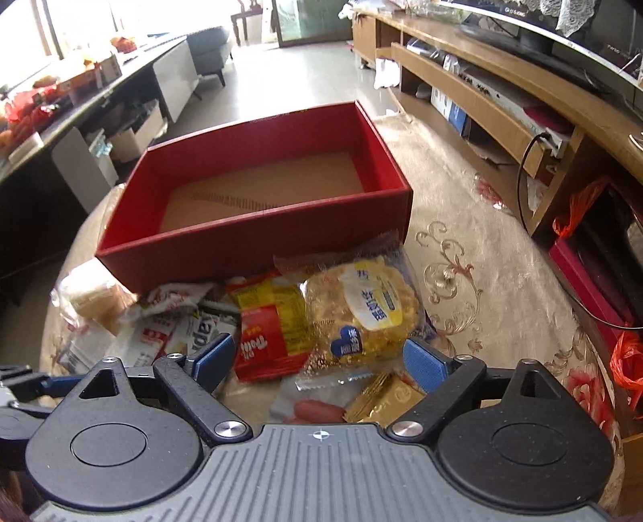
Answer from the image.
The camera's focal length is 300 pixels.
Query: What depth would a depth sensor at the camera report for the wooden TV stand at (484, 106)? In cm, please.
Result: 41.2 centimetres
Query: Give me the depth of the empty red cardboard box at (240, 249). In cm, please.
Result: 23.9 centimetres
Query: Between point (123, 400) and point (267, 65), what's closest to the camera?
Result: point (123, 400)
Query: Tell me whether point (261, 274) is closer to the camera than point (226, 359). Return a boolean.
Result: false
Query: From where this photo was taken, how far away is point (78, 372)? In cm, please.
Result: 20.2 centimetres
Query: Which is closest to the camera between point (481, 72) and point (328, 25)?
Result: point (481, 72)
